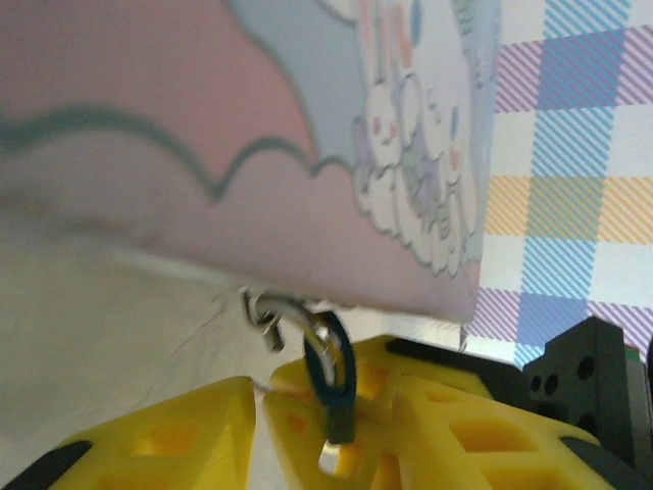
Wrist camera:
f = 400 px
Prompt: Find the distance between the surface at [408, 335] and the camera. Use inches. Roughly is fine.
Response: 14 inches

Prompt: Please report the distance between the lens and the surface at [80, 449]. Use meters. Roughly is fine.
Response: 0.06 meters

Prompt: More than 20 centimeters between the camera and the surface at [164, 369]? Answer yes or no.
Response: no

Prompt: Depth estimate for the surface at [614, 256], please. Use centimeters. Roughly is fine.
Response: 54 centimeters

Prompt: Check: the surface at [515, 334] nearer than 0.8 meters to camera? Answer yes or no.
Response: yes

